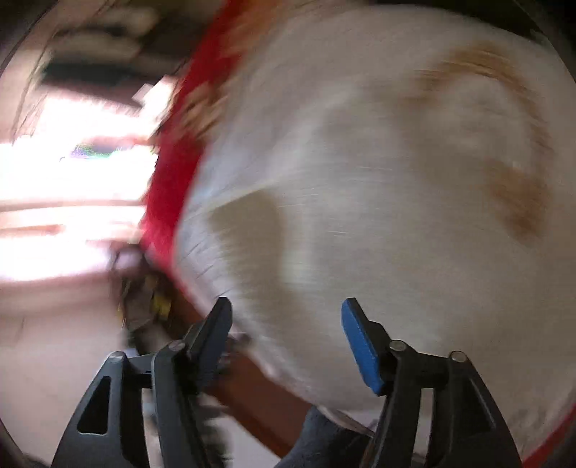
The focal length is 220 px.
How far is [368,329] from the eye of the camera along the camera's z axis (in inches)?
3.46

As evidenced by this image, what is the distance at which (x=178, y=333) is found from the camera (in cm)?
173.3

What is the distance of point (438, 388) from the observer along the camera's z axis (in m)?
0.054
